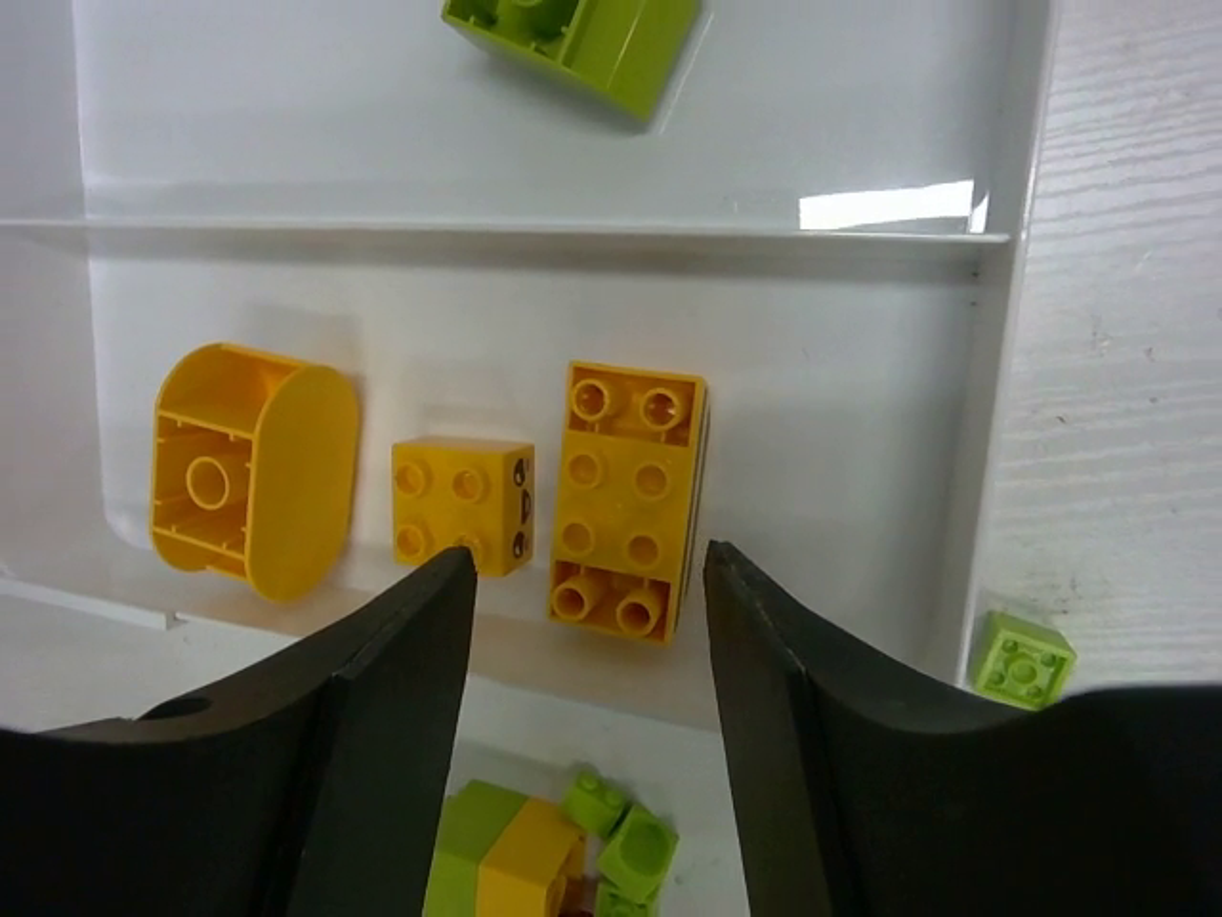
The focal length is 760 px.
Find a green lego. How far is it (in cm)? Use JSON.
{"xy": [1024, 660], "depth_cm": 16.1}
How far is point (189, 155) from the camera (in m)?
0.219
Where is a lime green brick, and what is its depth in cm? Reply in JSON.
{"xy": [634, 860], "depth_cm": 19.8}
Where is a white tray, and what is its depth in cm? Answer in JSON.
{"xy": [312, 180], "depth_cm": 20.8}
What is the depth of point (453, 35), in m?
0.189
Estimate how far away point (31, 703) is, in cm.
28.5
